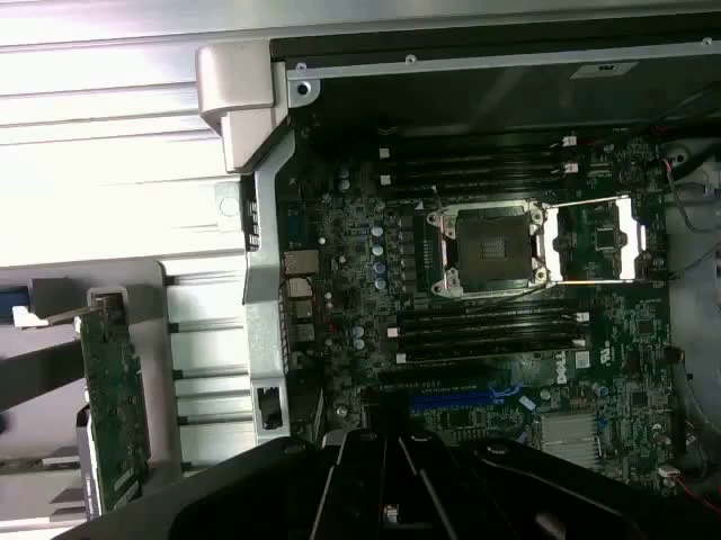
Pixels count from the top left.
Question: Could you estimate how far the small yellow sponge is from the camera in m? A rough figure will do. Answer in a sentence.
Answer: I can't answer that: there isn't a small yellow sponge in the photo.

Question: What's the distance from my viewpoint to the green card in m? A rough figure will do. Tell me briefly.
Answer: About 0.31 m.

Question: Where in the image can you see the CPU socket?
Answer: (488, 249)

